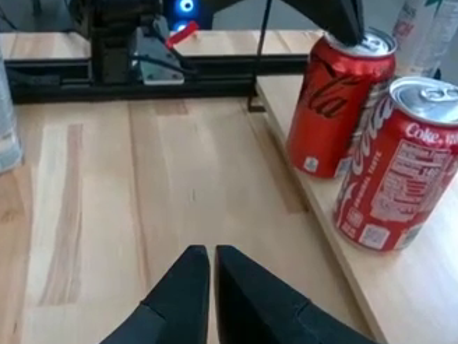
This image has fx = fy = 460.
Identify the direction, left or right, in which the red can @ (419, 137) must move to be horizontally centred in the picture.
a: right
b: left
b

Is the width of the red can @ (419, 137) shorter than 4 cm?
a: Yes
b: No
b

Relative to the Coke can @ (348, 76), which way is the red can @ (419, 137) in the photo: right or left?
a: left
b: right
b

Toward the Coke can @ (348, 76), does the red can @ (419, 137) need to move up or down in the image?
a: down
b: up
b

